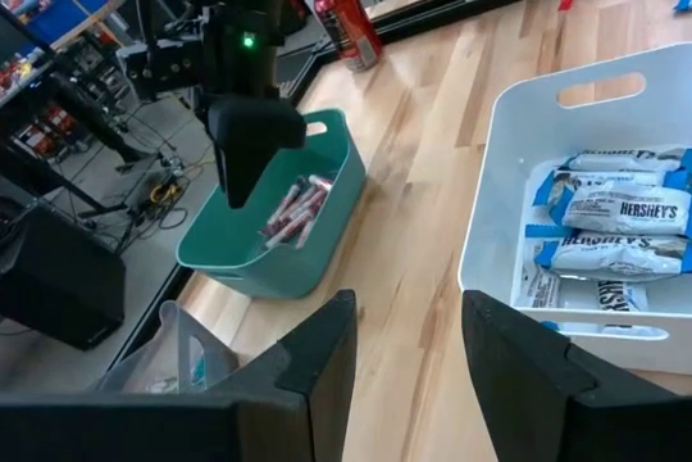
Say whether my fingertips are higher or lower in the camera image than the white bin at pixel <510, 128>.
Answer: lower
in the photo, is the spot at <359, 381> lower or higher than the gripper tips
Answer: lower
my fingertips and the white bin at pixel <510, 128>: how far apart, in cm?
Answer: roughly 25.6 cm
